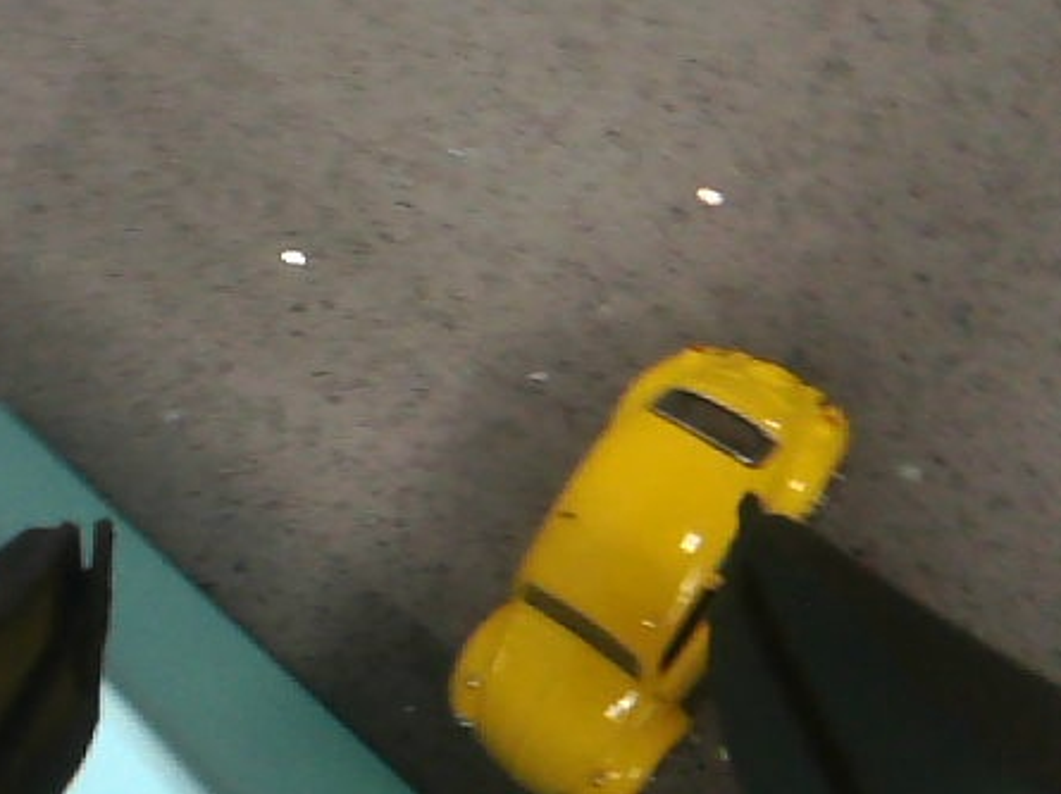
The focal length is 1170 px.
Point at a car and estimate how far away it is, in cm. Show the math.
Location: (573, 680)
Edges: (518, 780), (778, 366)
Apparent size = sqrt((778 - 518)^2 + (780 - 366)^2) = 489 px
Real size: about 10.1 cm
Distance = focal length * real size / apparent size = 1170 * 10.1 / 489 = 24.2 cm
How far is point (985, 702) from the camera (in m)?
0.076
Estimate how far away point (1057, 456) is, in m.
0.244
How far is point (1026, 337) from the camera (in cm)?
25.4
